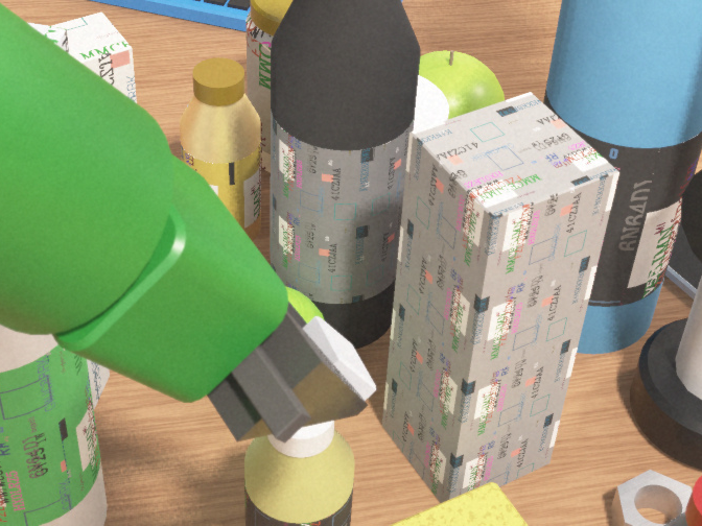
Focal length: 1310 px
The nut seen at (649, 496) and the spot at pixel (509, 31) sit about 17.7 inches from each other.
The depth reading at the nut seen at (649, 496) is 27.0 inches.
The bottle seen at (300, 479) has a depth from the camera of 22.9 inches.
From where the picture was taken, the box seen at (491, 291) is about 22.7 inches away.
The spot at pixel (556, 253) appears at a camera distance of 23.0 inches.
